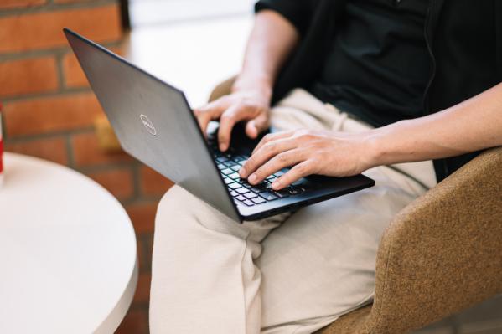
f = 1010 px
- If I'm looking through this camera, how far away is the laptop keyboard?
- 1.39 m
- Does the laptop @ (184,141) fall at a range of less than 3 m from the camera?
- yes
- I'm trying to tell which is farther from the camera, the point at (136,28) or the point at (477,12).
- the point at (136,28)
